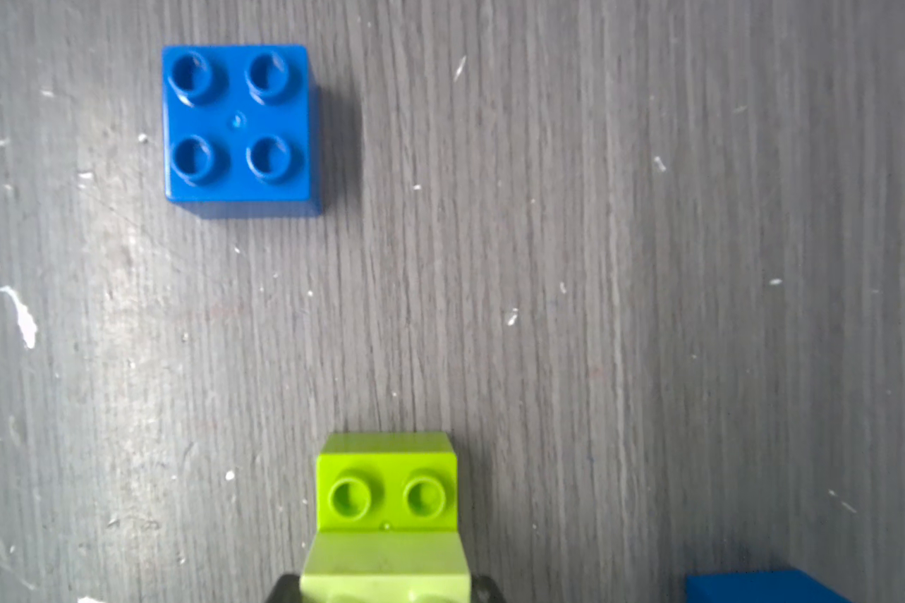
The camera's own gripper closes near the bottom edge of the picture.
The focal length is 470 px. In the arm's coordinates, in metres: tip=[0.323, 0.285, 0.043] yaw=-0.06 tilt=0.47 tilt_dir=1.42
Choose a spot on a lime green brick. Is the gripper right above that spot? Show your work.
Lime green brick: pixel (383, 476)
Going straight down, the gripper lands at: (404, 599)
Gap right in the image ≈ -0.004 m
Gap up in the image ≈ 0.021 m
Image right, in the arm's axes = (cos(yaw), sin(yaw)) = (cos(-0.06), sin(-0.06)) = (0.998, -0.060)
Image up, in the arm's axes = (-sin(yaw), cos(yaw)) = (0.060, 0.998)
Move = gap right × image right + gap up × image up = -0.004 × (0.998, -0.060) + 0.021 × (0.060, 0.998) = (-0.003, 0.021) m
Target = tip + move = (0.323, 0.285) + (-0.003, 0.021) = (0.320, 0.306) m
Distance to move = √((-0.003)² + 0.021²) = 0.021 m
Lined up (within 0.02 m)? 0.021 ≥ 0.02, so no
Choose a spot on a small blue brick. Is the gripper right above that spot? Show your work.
Small blue brick: pixel (242, 100)
Going straight down, the gripper lands at: (404, 599)
Gap right in the image ≈ -0.035 m
Gap up in the image ≈ 0.097 m
Image right, in the arm's axes = (cos(yaw), sin(yaw)) = (cos(-0.06), sin(-0.06)) = (0.998, -0.060)
Image up, in the arm's axes = (-sin(yaw), cos(yaw)) = (0.060, 0.998)
Move = gap right × image right + gap up × image up = -0.035 × (0.998, -0.060) + 0.097 × (0.060, 0.998) = (-0.029, 0.099) m
Target = tip + move = (0.323, 0.285) + (-0.029, 0.099) = (0.294, 0.384) m
Distance to move = √((-0.029)² + 0.099²) = 0.103 m
Lined up (within 0.02 m)? 0.103 ≥ 0.02, so no
